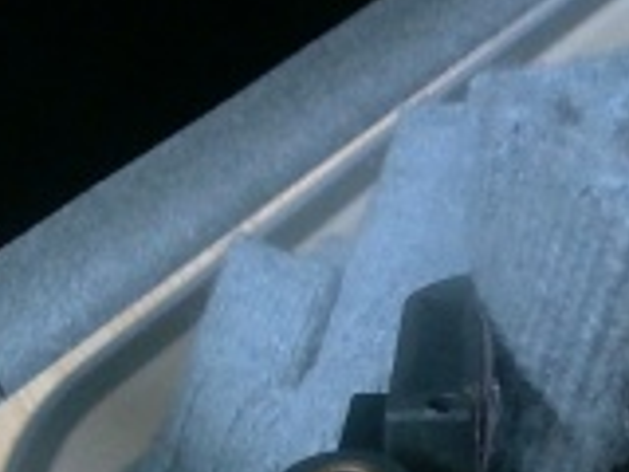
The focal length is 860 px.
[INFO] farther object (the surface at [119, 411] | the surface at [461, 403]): The surface at [119, 411]
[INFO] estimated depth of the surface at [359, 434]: 3.3 inches
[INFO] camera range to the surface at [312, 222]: 10.0 inches
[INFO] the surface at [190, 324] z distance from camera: 9.9 inches
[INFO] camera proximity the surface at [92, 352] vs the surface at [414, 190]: The surface at [414, 190]
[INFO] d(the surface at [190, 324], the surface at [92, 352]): 1.1 inches
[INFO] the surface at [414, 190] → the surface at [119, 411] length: 5.0 inches
